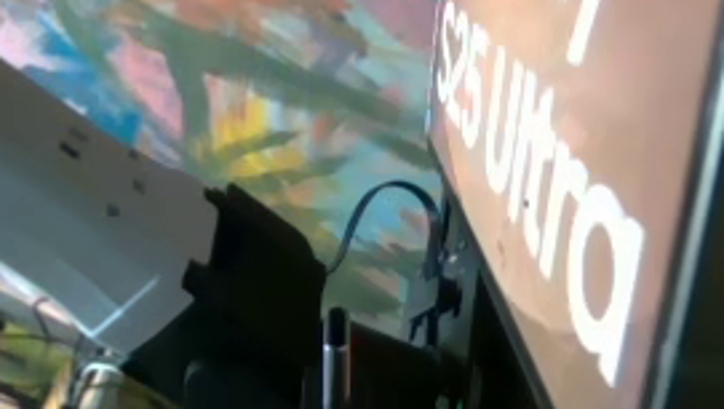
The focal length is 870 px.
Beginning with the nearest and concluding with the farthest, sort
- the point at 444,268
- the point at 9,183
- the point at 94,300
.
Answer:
the point at 9,183 → the point at 94,300 → the point at 444,268

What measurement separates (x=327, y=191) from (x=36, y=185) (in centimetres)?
103.0

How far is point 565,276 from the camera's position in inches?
2.42

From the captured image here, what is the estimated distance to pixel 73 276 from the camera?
1.033 feet

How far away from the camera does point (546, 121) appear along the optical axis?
0.223 feet

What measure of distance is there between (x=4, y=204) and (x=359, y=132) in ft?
2.974

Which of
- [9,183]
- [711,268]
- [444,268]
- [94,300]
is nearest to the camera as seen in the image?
[711,268]

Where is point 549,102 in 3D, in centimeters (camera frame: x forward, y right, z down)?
(6.7, 1.4, -0.8)

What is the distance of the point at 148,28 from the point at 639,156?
3.662 feet

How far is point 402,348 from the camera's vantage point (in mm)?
415

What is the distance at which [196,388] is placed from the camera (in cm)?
33.2

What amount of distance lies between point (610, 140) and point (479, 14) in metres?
0.044

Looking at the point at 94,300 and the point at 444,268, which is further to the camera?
the point at 444,268

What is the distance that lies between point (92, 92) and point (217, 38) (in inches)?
10.30

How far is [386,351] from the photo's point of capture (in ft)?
1.357

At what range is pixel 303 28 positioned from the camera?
1.046 metres

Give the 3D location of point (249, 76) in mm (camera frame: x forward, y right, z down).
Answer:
(1144, -151, -171)

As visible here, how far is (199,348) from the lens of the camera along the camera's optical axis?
1.100ft

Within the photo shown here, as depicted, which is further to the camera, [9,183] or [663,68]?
[9,183]

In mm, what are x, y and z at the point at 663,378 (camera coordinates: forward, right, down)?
(45, 15, 9)

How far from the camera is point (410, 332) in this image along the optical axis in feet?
1.508

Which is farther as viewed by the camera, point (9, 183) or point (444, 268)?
point (444, 268)
